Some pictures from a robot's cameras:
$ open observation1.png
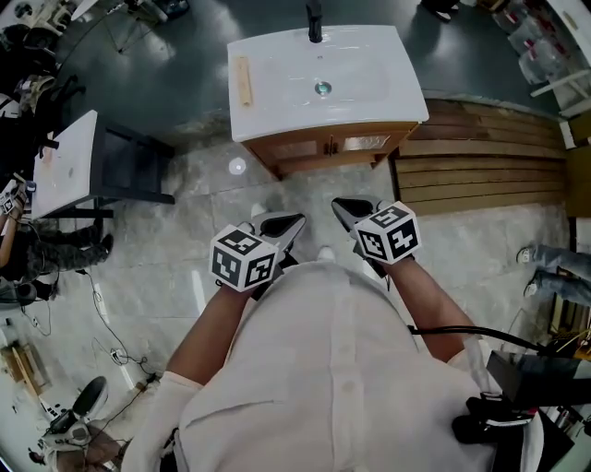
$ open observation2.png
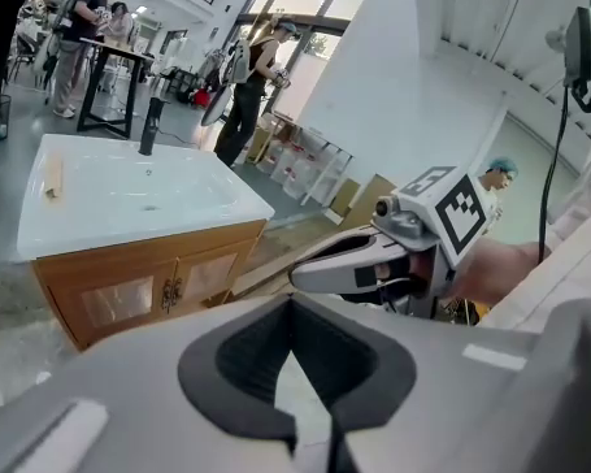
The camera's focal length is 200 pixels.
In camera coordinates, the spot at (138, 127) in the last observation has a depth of 152 cm.
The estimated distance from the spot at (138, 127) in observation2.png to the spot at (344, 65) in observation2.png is 261 cm.
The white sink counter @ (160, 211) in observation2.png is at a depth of 37 cm.
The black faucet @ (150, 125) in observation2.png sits 42 cm from the camera.
